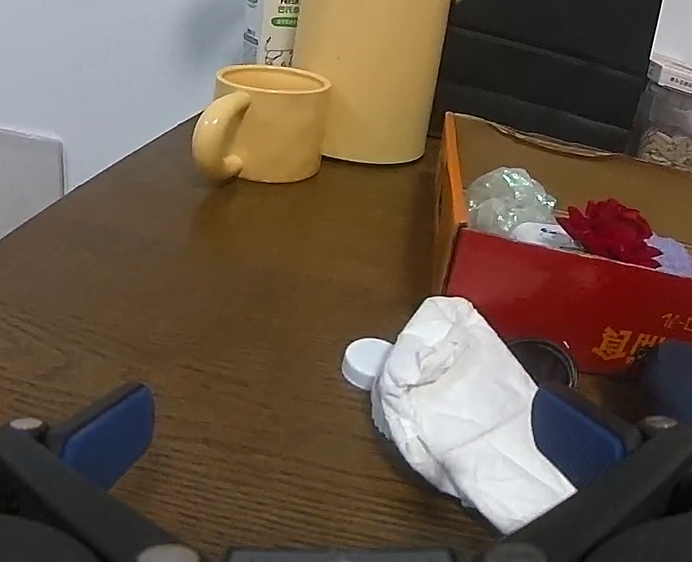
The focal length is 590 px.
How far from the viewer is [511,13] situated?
1.915 feet

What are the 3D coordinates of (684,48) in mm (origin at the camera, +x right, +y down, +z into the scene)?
(446, -298, 643)

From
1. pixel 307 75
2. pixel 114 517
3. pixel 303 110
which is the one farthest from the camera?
pixel 307 75

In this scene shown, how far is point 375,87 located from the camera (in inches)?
19.70

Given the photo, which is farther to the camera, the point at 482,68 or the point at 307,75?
the point at 482,68

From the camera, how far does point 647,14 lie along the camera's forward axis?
535 millimetres

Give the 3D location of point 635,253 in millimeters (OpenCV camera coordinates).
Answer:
(157, -13, 295)

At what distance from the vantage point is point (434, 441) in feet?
0.739

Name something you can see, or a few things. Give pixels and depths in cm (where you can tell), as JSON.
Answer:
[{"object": "crumpled white cloth", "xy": [465, 418], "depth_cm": 23.5}, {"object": "white cap", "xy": [365, 361]}, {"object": "yellow jug", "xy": [378, 14], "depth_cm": 47.1}]

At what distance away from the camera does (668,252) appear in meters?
0.392

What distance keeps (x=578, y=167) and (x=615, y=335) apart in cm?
23.1

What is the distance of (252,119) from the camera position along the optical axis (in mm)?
441

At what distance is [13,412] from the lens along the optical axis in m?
0.225

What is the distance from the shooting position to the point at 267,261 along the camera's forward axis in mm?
369

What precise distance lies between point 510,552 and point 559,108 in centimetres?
63.2

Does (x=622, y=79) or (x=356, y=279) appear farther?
(x=622, y=79)

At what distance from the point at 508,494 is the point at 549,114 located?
1.681 feet

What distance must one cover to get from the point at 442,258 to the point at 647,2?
1.485ft
